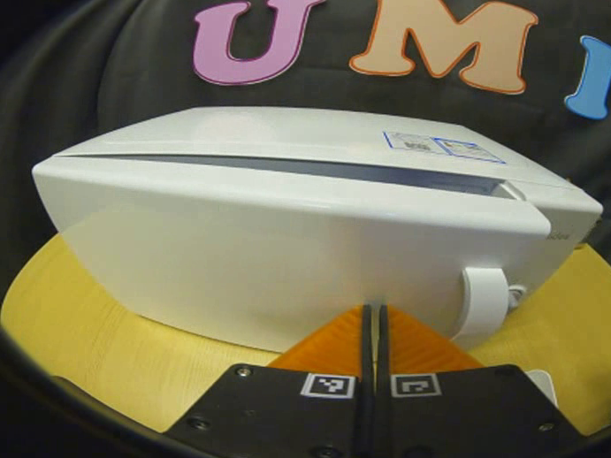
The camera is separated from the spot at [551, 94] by 14 inches.
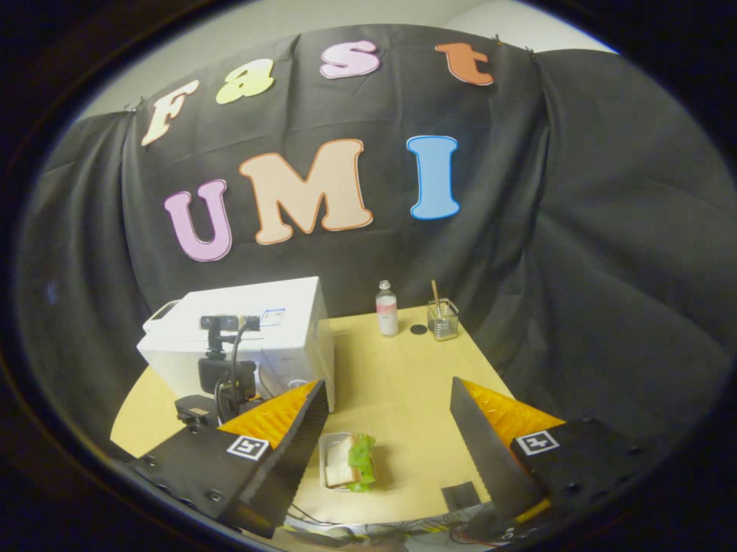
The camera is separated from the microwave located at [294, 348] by 15 inches.
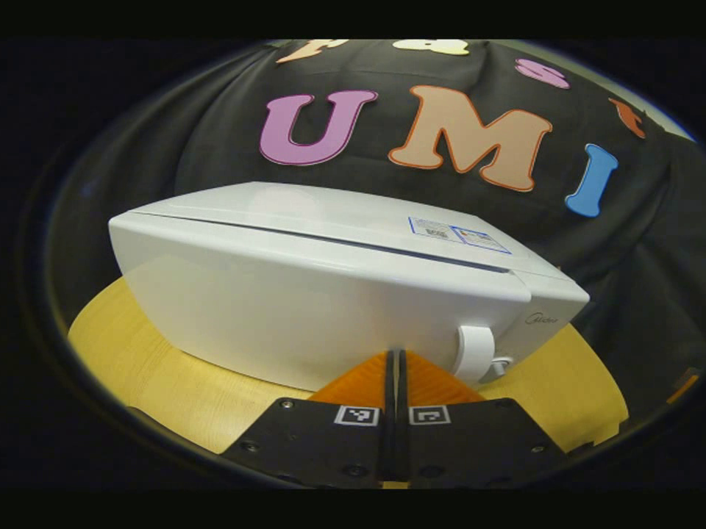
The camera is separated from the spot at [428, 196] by 21 inches.
